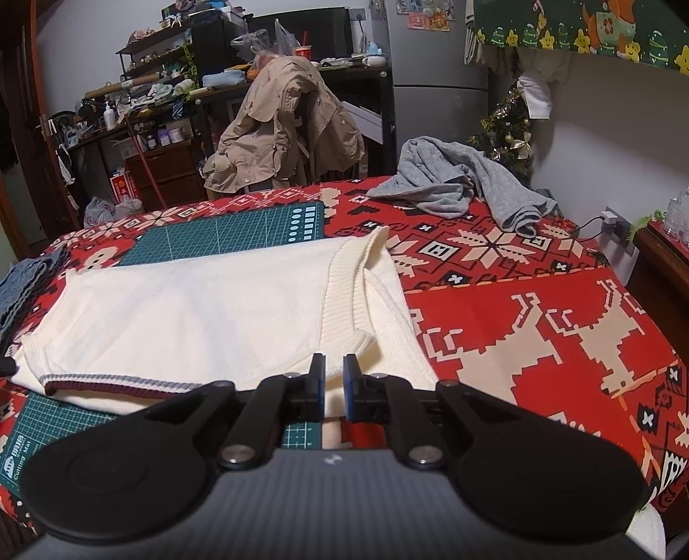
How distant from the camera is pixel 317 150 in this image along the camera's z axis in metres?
1.087

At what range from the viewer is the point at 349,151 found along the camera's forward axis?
1155mm

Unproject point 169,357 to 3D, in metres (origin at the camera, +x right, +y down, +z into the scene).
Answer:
(-0.125, 0.057, 0.219)

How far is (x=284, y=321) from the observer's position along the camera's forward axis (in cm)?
23.6

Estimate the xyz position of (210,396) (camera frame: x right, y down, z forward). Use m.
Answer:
(-0.032, 0.030, 0.077)

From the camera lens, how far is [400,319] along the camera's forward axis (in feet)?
0.762

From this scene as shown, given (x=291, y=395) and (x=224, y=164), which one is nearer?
(x=291, y=395)

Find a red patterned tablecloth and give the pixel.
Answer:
(538,336)

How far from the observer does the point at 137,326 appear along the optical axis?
0.829 feet

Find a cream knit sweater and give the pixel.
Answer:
(207, 319)

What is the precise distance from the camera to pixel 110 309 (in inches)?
10.84

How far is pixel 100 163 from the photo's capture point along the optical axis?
1917 millimetres

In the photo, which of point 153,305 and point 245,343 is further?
point 153,305

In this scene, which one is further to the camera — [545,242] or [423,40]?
[423,40]

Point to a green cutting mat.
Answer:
(241,233)

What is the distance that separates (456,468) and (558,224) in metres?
0.422

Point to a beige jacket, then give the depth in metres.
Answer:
[284,129], 0.941 metres

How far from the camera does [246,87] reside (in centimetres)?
134.0

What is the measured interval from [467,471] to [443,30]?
1.665 meters

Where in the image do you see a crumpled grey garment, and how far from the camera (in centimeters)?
(457,185), 39.4 centimeters

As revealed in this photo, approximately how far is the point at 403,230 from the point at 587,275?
0.222 meters

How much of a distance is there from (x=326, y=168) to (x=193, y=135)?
3.227ft
